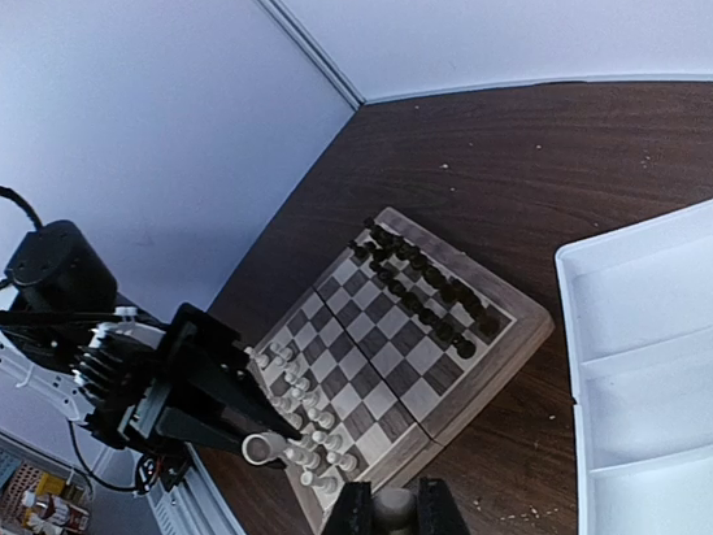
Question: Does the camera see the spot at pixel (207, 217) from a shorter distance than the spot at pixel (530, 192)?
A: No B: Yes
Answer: A

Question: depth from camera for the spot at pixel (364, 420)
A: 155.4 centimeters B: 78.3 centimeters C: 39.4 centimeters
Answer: C

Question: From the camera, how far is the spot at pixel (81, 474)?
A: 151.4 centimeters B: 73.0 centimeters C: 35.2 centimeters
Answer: B

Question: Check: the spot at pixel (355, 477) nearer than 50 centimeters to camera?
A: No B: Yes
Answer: B

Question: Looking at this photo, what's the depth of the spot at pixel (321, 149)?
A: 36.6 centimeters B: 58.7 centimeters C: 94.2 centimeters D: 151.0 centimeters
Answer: C

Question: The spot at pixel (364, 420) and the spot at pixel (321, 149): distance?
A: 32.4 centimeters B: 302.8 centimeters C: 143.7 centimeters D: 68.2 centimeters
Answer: D

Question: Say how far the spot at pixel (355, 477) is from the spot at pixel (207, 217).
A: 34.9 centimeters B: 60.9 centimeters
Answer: B

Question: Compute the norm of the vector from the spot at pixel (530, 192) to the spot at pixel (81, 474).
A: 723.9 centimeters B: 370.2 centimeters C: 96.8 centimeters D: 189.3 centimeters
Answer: C

